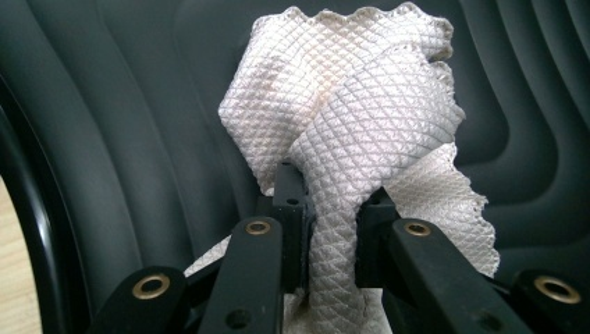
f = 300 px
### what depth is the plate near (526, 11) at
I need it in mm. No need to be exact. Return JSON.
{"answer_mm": null}

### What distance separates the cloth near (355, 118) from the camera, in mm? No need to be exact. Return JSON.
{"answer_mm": 86}

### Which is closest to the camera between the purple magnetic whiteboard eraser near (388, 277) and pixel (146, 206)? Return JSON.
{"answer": null}

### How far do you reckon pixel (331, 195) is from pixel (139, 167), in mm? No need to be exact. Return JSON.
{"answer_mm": 139}

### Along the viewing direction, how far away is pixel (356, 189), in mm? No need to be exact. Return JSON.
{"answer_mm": 81}

